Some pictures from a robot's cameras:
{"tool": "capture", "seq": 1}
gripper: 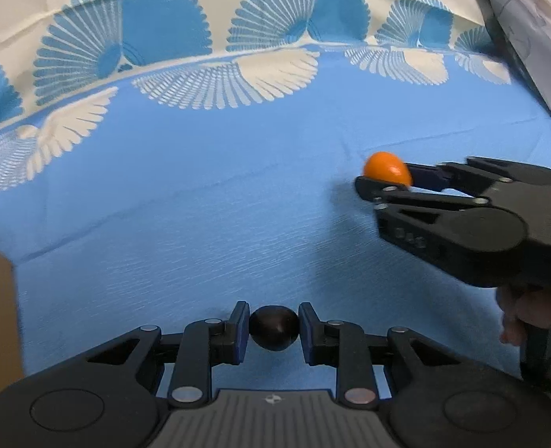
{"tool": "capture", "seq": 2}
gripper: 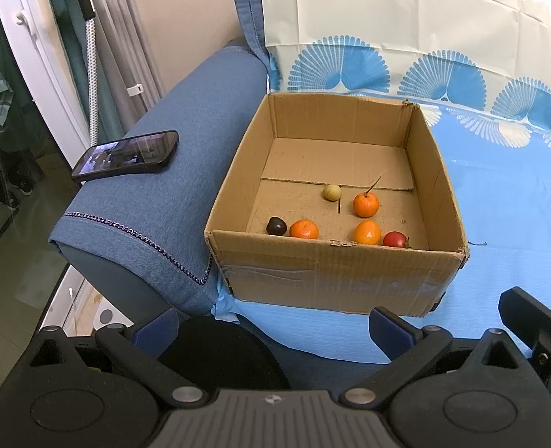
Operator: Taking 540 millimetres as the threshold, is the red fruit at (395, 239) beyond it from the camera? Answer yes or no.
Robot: no
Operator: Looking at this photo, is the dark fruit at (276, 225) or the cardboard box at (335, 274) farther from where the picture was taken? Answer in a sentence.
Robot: Checking the dark fruit at (276, 225) against the cardboard box at (335, 274), the farther from the camera turns out to be the dark fruit.
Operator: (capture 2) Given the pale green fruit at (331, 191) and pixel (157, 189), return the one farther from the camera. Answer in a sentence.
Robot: Comparing the pale green fruit at (331, 191) with pixel (157, 189), the object at greater depth is the pale green fruit at (331, 191).
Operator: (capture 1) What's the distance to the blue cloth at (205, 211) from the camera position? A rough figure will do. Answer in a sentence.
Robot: The z-distance from the camera to the blue cloth at (205, 211) is 226 millimetres.
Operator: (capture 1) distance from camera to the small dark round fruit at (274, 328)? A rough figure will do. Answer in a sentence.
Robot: Relative to the camera, the small dark round fruit at (274, 328) sits at a depth of 130 millimetres.
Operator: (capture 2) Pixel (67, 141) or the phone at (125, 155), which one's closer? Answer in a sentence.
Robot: In the depth comparison of the phone at (125, 155) and pixel (67, 141), the closer one is the phone at (125, 155).
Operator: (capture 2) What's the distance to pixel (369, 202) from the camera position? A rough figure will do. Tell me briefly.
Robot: The camera's distance to pixel (369, 202) comes out to 406 millimetres.
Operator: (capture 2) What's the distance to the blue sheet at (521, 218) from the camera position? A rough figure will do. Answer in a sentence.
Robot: From the lens, the blue sheet at (521, 218) is about 410 millimetres away.
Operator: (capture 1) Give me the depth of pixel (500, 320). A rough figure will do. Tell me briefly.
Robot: The camera is separated from pixel (500, 320) by 174 millimetres.
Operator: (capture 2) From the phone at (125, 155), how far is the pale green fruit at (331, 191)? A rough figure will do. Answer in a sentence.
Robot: Between the phone at (125, 155) and the pale green fruit at (331, 191), the distance is 305 millimetres.
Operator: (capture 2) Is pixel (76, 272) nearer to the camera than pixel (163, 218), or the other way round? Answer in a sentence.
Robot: Of pixel (163, 218) and pixel (76, 272), nearest the camera position is pixel (163, 218).
